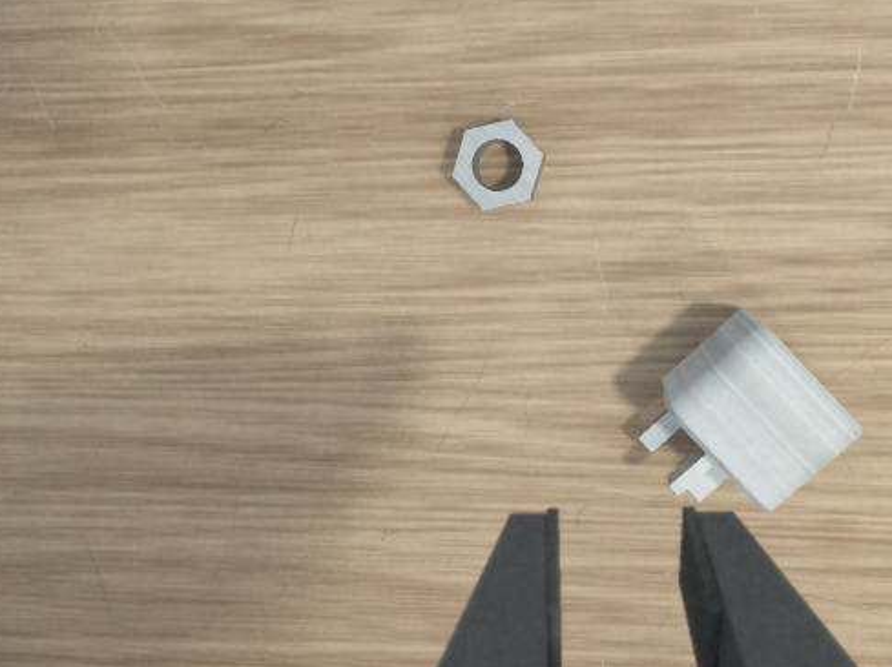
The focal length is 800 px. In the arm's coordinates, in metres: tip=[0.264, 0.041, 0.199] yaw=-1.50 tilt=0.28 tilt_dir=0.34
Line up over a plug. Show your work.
Plug: pixel (748, 416)
Going straight down, the gripper lands at: (615, 357)
Gap right in the picture ≈ 0.037 m
Gap up in the picture ≈ -0.009 m
Picture right, in the arm's axes = (cos(yaw), sin(yaw)) = (cos(-1.50), sin(-1.50)) = (0.071, -0.997)
Picture up, in the arm's axes = (-sin(yaw), cos(yaw)) = (0.997, 0.071)
Move = gap right * picture right + gap up * picture up = 0.037 * (0.071, -0.997) + (-0.009) * (0.997, 0.071) = (-0.006, -0.038) m
New position = tip + move = (0.264, 0.041) + (-0.006, -0.038) = (0.258, 0.003) m
Distance to move = sqrt((-0.006)^2 + (-0.038)^2) = 0.038 m
Lined up already (within 0.02 m)? 0.038 >= 0.02, so no
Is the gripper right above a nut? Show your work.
Nut: pixel (475, 152)
Going straight down, the gripper lands at: (615, 357)
Gap right in the picture ≈ -0.043 m
Gap up in the picture ≈ 0.068 m
Picture right, in the arm's axes = (cos(yaw), sin(yaw)) = (cos(-1.50), sin(-1.50)) = (0.071, -0.997)
Picture up, in the arm's axes = (-sin(yaw), cos(yaw)) = (0.997, 0.071)
Move = gap right * picture right + gap up * picture up = -0.043 * (0.071, -0.997) + 0.068 * (0.997, 0.071) = (0.065, 0.048) m
New position = tip + move = (0.264, 0.041) + (0.065, 0.048) = (0.329, 0.089) m
Distance to move = sqrt(0.065^2 + 0.048^2) = 0.081 m
Lined up (within 0.02 m)? 0.081 >= 0.02, so no
